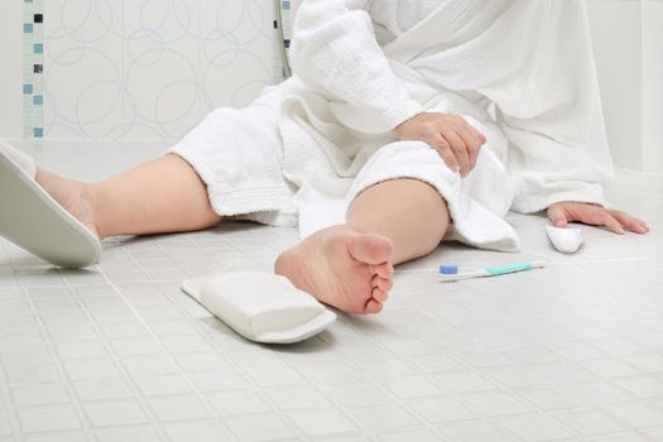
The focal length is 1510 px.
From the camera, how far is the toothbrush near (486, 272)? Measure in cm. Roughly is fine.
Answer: roughly 248cm
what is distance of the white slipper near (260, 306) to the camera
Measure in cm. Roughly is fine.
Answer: roughly 210cm
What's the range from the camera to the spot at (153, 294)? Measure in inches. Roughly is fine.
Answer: roughly 91in
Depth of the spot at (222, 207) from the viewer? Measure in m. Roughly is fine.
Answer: roughly 2.77m
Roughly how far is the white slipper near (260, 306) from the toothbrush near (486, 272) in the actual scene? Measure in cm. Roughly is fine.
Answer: roughly 52cm
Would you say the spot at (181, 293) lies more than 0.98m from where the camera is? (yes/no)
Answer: yes
